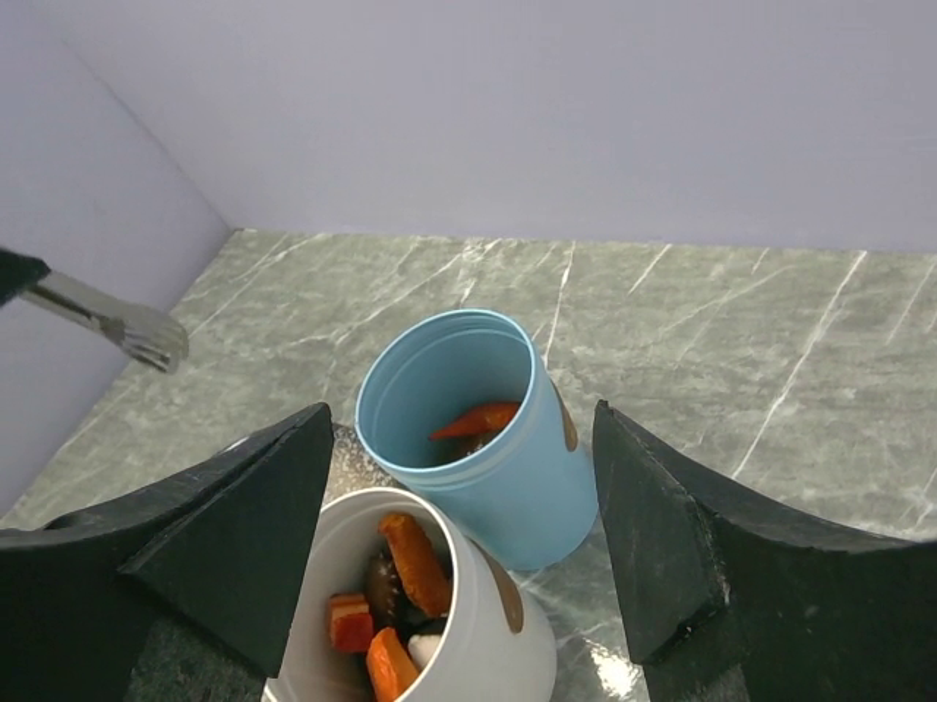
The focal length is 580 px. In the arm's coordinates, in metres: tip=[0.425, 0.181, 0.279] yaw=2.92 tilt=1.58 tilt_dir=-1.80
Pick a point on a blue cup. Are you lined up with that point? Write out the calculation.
Blue cup: pixel (519, 496)
Where the gripper would land if lowered straight down: (640, 652)
Error right in the image ~ -0.037 m
Error up in the image ~ 0.060 m
Image right, in the arm's axes = (cos(yaw), sin(yaw)) = (cos(2.92), sin(2.92)) = (-0.976, 0.220)
Image up, in the arm's axes = (-sin(yaw), cos(yaw)) = (-0.220, -0.976)
Move = error right * image right + error up * image up = -0.037 * (-0.976, 0.220) + 0.060 * (-0.220, -0.976) = (0.023, -0.067) m
New position = tip + move = (0.425, 0.181) + (0.023, -0.067) = (0.448, 0.114) m
Distance to move = sqrt(0.023**2 + (-0.067)**2) = 0.071 m
Lined up (within 0.02 m)? 0.071 >= 0.02, so no
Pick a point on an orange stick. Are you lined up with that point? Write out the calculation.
Orange stick: pixel (492, 416)
Where the gripper would land if lowered straight down: (640, 652)
Error right in the image ~ -0.062 m
Error up in the image ~ 0.136 m
Image right, in the arm's axes = (cos(yaw), sin(yaw)) = (cos(2.92), sin(2.92)) = (-0.976, 0.220)
Image up, in the arm's axes = (-sin(yaw), cos(yaw)) = (-0.220, -0.976)
Move = error right * image right + error up * image up = -0.062 * (-0.976, 0.220) + 0.136 * (-0.220, -0.976) = (0.031, -0.146) m
New position = tip + move = (0.425, 0.181) + (0.031, -0.146) = (0.456, 0.035) m
Distance to move = sqrt(0.031**2 + (-0.146)**2) = 0.149 m
Lined up (within 0.02 m)? 0.149 >= 0.02, so no
